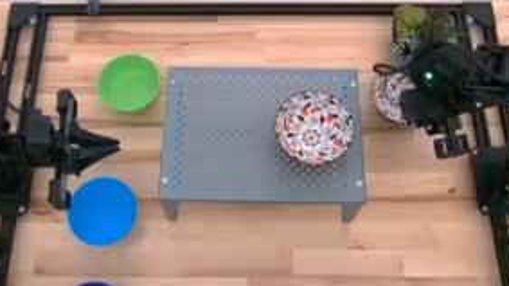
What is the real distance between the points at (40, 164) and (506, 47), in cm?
68.5
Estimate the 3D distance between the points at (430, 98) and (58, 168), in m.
0.568
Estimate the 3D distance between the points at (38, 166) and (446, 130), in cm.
63.6
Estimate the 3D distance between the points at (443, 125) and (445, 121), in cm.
0.9
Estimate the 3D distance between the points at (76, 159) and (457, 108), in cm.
57.2
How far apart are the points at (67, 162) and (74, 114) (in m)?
0.110
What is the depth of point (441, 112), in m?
0.874
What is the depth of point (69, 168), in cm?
84.3
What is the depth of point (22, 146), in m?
0.852
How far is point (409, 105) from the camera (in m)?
0.875
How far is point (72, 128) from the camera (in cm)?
86.5
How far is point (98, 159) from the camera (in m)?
0.880
